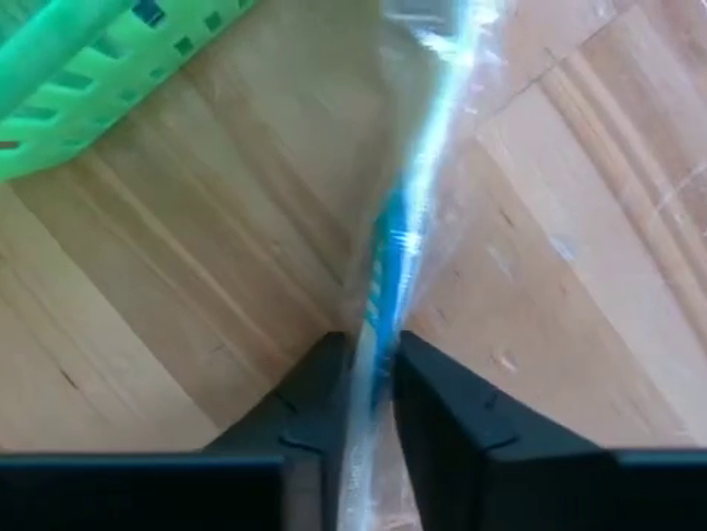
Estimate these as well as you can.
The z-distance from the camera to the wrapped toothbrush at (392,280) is 10.5 centimeters.
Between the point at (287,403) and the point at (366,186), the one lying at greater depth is the point at (366,186).
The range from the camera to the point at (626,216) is 11.2 centimeters.
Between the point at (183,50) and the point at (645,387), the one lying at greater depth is the point at (645,387).
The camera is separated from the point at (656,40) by 10.7 centimeters.
